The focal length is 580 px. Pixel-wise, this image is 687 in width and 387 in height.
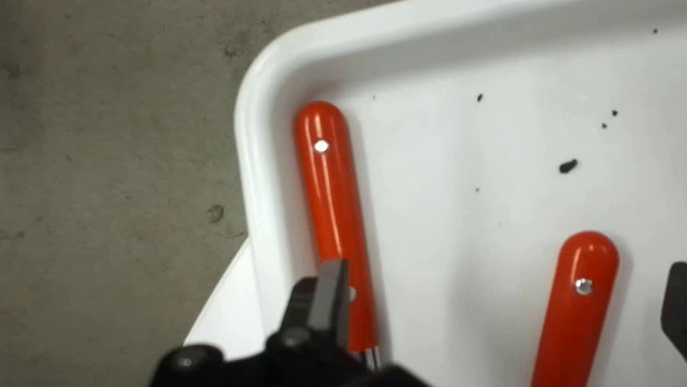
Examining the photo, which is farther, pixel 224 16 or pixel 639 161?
pixel 224 16

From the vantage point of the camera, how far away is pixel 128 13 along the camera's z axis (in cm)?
116.4

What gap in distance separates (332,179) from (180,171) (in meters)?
0.978

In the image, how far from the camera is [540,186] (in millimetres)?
185

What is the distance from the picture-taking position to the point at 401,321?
20.1 cm

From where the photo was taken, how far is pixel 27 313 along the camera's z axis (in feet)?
4.092

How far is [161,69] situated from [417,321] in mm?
1048

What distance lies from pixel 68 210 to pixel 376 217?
1.154 m

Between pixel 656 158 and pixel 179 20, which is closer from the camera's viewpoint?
pixel 656 158

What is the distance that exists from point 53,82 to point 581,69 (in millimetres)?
1243

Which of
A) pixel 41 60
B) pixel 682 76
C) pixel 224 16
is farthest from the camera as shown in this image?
pixel 41 60

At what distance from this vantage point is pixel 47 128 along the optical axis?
1230 mm

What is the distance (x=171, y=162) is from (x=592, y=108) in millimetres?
1036

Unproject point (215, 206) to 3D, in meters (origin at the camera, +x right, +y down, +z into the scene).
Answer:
(-0.236, 0.026, 1.102)

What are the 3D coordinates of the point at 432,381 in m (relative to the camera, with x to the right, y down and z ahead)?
(0.031, 0.066, 0.197)

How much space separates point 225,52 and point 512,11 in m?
0.982

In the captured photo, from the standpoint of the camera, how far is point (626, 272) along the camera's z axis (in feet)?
0.574

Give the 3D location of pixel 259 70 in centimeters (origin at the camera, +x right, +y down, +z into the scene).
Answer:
(-2.6, -3.9, 19.0)

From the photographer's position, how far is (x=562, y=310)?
0.171 m

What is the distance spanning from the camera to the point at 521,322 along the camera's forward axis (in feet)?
0.611

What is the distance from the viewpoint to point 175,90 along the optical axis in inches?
44.54

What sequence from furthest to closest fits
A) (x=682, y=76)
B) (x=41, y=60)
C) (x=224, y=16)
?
(x=41, y=60) → (x=224, y=16) → (x=682, y=76)

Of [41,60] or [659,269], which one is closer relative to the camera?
[659,269]
